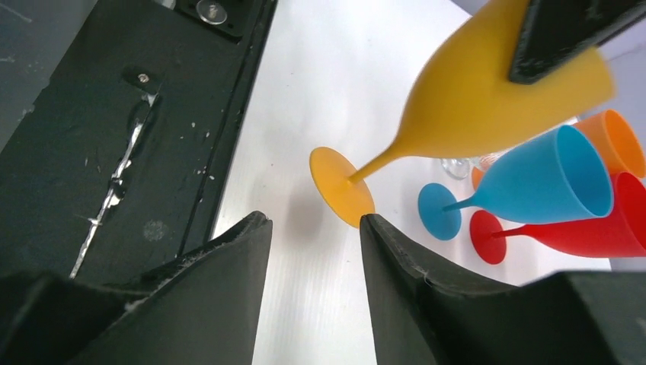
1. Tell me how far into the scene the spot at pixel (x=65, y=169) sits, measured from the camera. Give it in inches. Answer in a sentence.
The spot at pixel (x=65, y=169) sits 9.4 in from the camera.
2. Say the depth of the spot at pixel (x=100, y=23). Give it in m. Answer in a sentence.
The distance between the lens and the spot at pixel (x=100, y=23) is 0.284 m.
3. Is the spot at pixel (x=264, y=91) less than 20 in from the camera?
Yes.
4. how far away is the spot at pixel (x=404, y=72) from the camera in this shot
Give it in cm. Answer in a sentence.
From the viewpoint of this photo, the spot at pixel (x=404, y=72) is 47.7 cm away.
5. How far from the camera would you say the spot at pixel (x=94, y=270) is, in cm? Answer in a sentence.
The distance between the lens and the spot at pixel (x=94, y=270) is 22.9 cm.
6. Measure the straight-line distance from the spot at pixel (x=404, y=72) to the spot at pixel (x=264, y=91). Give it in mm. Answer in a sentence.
Taking depth into account, the spot at pixel (x=404, y=72) and the spot at pixel (x=264, y=91) are 232 mm apart.
